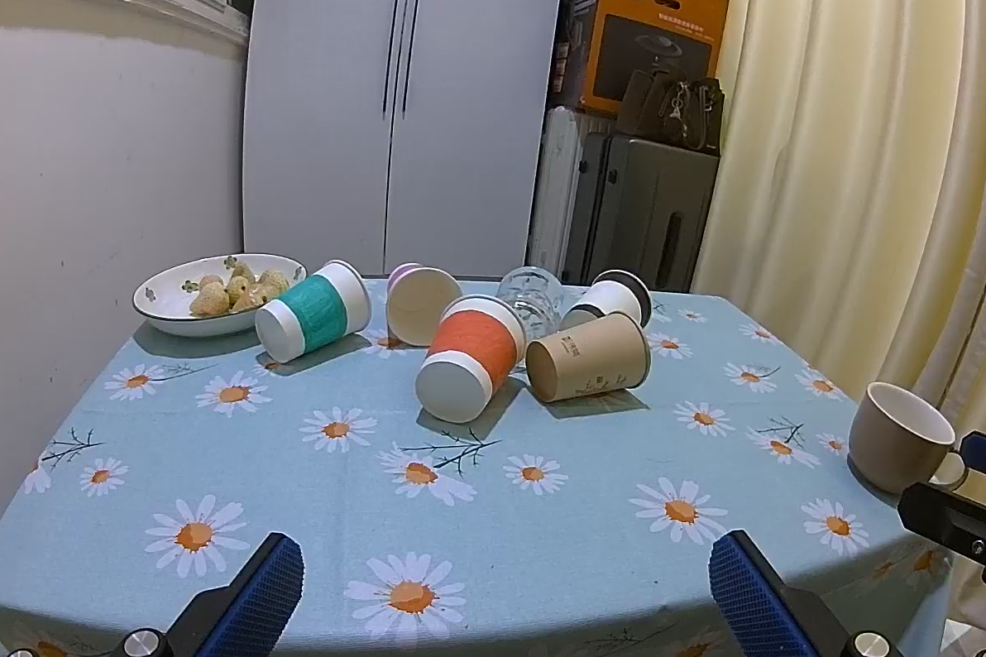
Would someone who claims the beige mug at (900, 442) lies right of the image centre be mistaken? No
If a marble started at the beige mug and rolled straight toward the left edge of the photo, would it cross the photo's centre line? Yes
